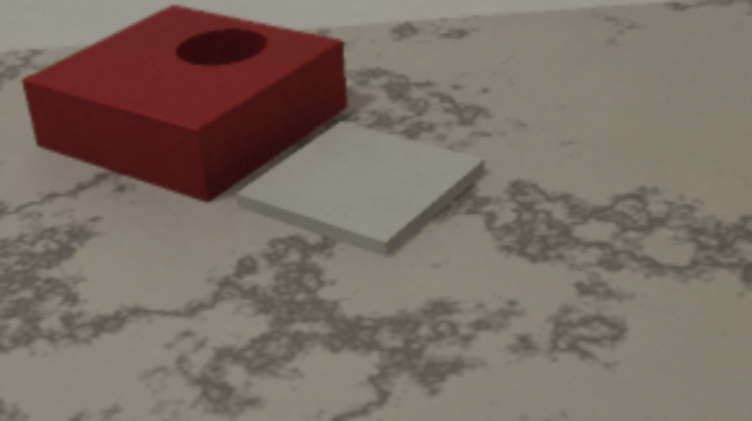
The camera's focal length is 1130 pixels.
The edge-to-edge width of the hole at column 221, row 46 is 1.5 inches.
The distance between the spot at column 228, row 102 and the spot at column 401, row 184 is 2.8 inches.
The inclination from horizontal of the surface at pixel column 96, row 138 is 90 degrees.
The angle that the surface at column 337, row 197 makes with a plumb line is 90 degrees.
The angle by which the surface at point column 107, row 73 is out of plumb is 90 degrees.
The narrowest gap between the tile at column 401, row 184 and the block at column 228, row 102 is 0.5 inches.
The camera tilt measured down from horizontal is 31 degrees.
